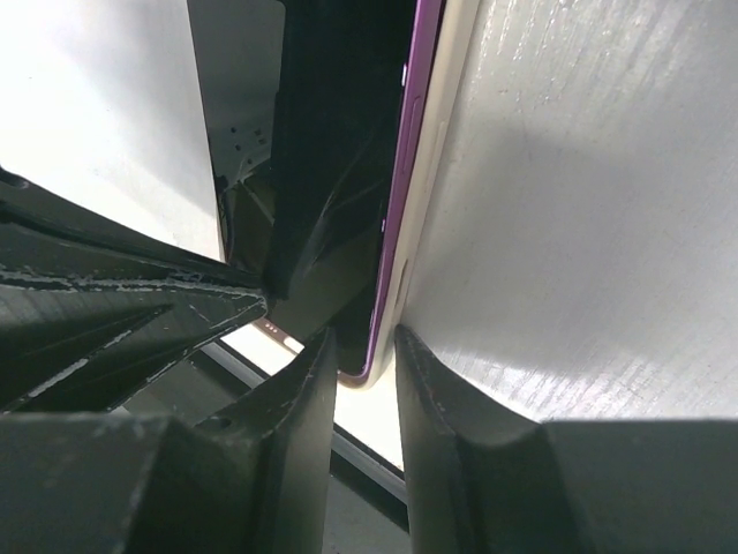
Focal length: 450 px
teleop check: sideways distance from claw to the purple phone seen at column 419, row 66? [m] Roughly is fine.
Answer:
right by 0.01 m
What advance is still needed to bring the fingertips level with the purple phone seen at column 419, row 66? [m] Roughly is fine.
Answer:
0.01 m
